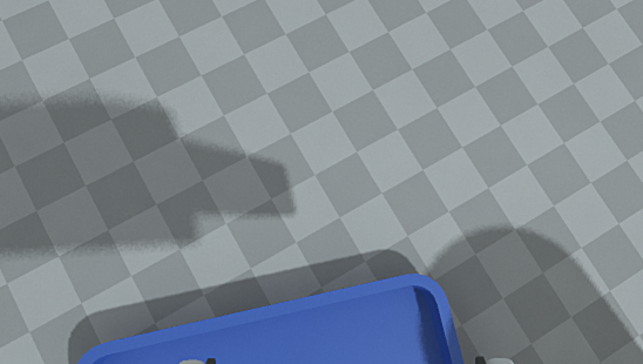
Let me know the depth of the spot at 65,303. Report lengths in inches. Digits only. 7.9
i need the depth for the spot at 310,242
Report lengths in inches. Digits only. 8.3
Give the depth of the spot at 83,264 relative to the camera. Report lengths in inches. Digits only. 8.0
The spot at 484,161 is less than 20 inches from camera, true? Yep.
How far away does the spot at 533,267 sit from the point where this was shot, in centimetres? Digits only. 21.3
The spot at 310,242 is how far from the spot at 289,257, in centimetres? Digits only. 1.0
